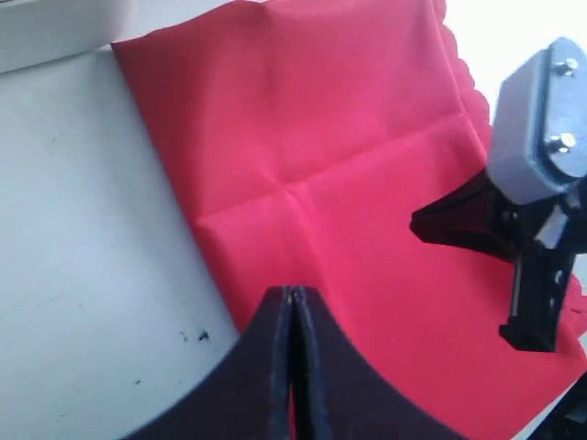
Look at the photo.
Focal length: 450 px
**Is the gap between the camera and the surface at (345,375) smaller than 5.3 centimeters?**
Nope.

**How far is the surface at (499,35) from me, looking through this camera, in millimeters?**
484 millimeters, roughly.

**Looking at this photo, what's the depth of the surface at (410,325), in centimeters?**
38.2 centimeters from the camera.

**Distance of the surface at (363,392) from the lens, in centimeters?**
It's roughly 7.1 centimeters from the lens.

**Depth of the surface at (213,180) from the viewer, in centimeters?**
Roughly 33.9 centimeters.

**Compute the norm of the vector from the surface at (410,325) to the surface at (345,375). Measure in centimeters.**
Approximately 32.8 centimeters.

